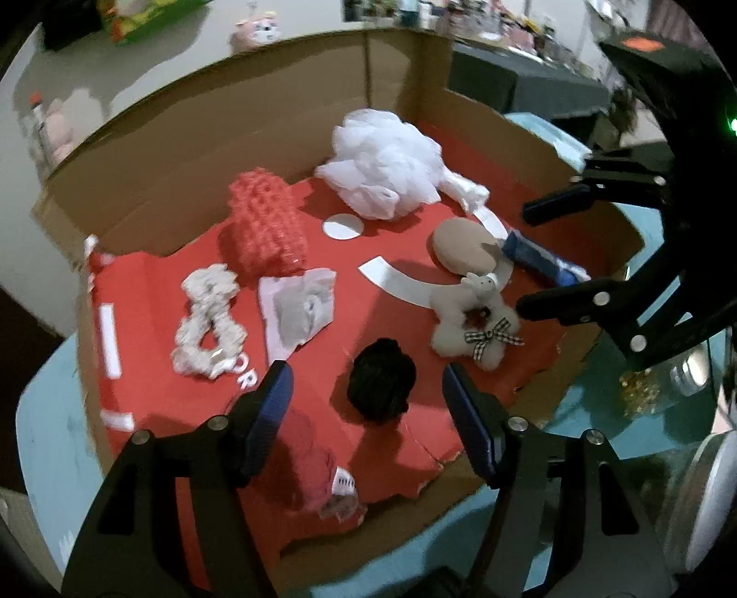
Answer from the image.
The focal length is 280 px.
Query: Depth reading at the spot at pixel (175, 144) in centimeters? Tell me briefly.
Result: Maybe 15.3 centimeters.
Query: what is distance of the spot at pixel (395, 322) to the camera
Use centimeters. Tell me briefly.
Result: Roughly 17.8 centimeters.
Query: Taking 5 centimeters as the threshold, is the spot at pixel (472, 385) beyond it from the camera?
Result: yes
